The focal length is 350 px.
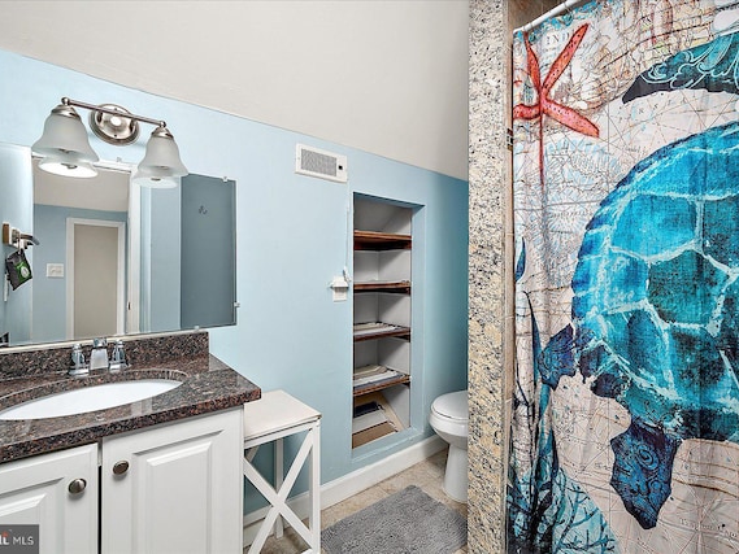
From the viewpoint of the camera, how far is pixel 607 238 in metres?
1.23

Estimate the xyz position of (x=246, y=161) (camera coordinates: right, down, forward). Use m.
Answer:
(-0.60, -0.56, 1.70)

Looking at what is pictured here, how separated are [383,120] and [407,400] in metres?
1.92

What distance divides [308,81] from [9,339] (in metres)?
1.56

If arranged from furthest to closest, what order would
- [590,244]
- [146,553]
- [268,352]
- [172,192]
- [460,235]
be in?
1. [460,235]
2. [268,352]
3. [172,192]
4. [590,244]
5. [146,553]

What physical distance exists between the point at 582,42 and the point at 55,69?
6.28 ft

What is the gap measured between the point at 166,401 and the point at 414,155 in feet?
6.52

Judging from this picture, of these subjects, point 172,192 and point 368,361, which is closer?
point 172,192

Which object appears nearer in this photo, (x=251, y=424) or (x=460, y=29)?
(x=251, y=424)

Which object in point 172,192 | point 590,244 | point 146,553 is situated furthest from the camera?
point 172,192

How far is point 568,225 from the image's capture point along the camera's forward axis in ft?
4.37

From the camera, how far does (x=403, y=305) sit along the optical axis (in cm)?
268

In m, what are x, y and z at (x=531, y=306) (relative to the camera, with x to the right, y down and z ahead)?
(0.65, 0.12, 1.42)

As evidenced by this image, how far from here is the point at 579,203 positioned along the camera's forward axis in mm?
1300

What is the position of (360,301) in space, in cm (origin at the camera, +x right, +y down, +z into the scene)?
(-7, 20, 279)

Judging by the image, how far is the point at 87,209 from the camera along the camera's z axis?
1356 millimetres

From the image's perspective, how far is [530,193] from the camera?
1.43 metres

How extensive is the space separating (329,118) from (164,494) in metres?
1.74

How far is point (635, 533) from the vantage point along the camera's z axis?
118cm

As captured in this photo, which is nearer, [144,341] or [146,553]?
[146,553]

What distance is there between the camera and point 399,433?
2464mm

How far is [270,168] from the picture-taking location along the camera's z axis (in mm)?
1775

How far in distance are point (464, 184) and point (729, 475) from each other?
2.21 meters
